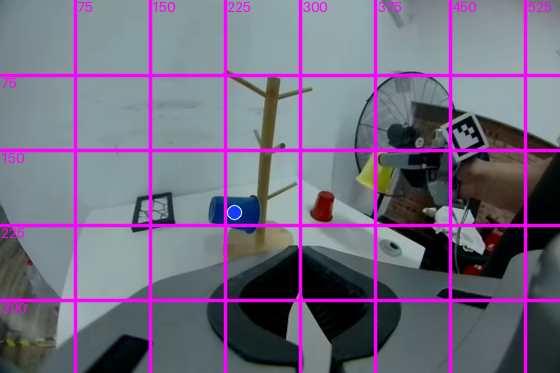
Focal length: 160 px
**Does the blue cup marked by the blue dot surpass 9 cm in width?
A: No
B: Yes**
A

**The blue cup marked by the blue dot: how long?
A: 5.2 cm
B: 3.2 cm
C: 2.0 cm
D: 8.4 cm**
D

